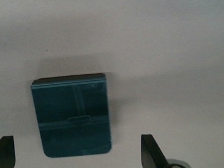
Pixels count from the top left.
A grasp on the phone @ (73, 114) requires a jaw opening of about 70 mm.
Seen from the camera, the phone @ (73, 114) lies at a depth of 209 mm.
